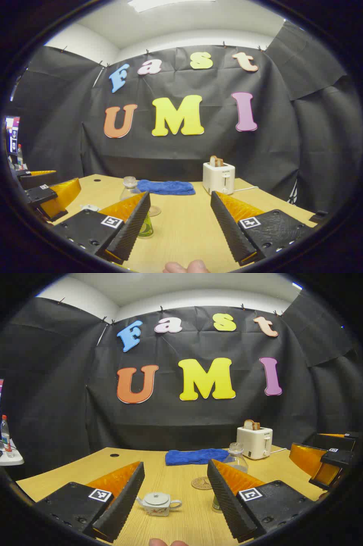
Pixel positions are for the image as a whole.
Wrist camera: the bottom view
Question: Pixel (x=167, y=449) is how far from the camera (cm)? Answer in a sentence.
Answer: In camera coordinates, pixel (x=167, y=449) has a depth of 76.5 cm.

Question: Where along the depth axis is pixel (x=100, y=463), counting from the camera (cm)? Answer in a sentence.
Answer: From where the picture was taken, pixel (x=100, y=463) is about 47.3 cm away.

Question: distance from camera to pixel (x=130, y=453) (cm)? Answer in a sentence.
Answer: The range from the camera to pixel (x=130, y=453) is 65.8 cm.

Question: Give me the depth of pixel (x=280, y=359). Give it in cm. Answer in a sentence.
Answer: The distance between the lens and pixel (x=280, y=359) is 68.3 cm.

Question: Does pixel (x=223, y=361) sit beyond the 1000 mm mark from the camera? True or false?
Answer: false

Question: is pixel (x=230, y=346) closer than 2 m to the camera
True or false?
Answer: true

